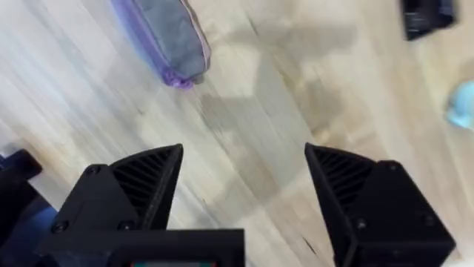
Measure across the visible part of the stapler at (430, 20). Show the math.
Actual span ≈ 6.5 cm
Edges: (402, 20), (457, 20)
Span in the image = 457 - 402 = 55 px
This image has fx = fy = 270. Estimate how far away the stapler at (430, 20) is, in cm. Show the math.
Depth = focal length × actual span / span in the image = 270 × 6.5 / 55 = 31.9 cm
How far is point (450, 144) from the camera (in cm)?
44.0
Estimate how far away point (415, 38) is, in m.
0.37
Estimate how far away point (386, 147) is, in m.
0.44
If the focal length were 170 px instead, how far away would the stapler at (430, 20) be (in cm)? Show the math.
Depth = focal length × actual span / span in the image = 170 × 6.5 / 55 = 20.1 cm
